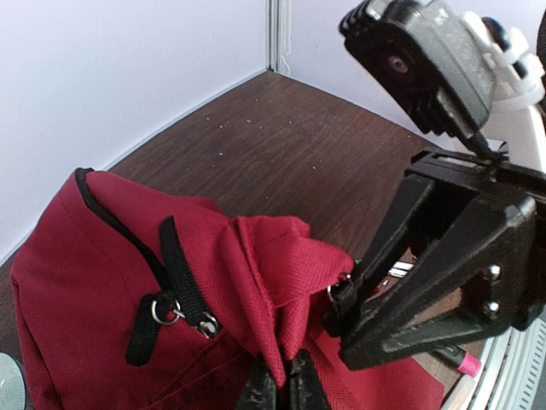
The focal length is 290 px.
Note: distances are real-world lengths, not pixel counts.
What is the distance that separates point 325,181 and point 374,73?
0.391 m

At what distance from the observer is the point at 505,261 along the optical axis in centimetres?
8.2

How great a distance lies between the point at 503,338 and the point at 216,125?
653 mm

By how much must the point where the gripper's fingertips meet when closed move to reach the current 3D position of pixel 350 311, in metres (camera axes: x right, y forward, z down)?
(0.027, 0.015, -0.014)

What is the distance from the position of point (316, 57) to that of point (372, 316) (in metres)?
0.747

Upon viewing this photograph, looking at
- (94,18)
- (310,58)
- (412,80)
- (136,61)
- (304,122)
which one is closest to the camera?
(412,80)

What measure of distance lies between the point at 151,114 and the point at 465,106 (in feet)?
1.997

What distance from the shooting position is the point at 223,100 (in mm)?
638

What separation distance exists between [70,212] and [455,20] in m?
0.206

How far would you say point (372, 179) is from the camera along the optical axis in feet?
1.602

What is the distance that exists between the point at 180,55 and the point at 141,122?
16.6 cm

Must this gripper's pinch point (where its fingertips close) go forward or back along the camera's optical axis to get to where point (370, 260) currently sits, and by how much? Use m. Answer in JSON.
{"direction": "forward", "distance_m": 0.021}

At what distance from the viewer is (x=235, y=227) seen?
111mm

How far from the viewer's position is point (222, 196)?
460 millimetres

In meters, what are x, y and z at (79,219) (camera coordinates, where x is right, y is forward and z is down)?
(-0.117, 0.140, 0.003)

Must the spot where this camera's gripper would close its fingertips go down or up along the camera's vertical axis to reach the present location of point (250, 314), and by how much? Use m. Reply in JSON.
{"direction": "up", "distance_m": 0.021}

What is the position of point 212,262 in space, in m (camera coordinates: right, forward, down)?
(-0.025, 0.104, 0.018)

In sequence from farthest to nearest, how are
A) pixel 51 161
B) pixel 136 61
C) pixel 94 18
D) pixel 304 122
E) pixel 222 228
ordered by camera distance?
pixel 304 122 > pixel 136 61 > pixel 51 161 > pixel 94 18 > pixel 222 228

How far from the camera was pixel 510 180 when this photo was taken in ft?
0.314

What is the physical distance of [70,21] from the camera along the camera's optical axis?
306 mm

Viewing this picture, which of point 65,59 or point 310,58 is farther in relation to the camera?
point 310,58

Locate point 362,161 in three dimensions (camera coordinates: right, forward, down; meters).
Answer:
(0.153, 0.517, -0.099)

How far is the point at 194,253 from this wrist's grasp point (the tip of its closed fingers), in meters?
0.052

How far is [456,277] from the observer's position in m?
0.085

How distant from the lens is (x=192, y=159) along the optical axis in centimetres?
51.3

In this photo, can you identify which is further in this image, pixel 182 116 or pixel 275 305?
pixel 182 116

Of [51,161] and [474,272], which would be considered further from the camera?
[51,161]
